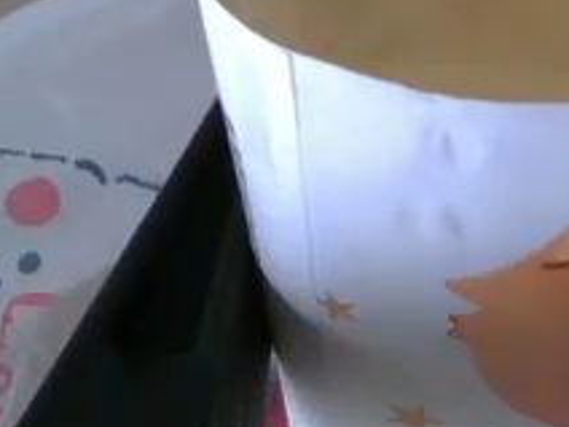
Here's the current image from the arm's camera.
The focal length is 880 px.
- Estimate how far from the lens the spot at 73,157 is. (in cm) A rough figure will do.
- 20 cm
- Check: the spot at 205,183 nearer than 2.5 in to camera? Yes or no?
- No
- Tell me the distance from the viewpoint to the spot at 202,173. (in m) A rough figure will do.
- 0.10 m
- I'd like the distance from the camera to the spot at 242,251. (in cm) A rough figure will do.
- 9 cm
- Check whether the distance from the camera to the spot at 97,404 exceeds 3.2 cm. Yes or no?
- Yes
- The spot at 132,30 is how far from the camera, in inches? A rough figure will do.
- 8 in
